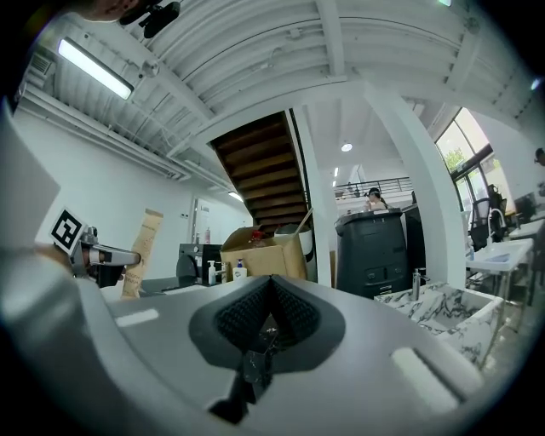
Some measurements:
I'd like the distance from the camera to the surface at (x=361, y=264).
Answer: 0.82 m
Check whether the surface at (x=379, y=202) lies at a greater depth than the surface at (x=357, y=114).
Answer: no
how much behind the surface at (x=159, y=222) is the surface at (x=324, y=136)
Answer: 3.77 m
Estimate depth: the surface at (x=369, y=119).
Answer: 3.06 m
Does the surface at (x=247, y=194) lie beyond 1 m of the camera?
Answer: yes
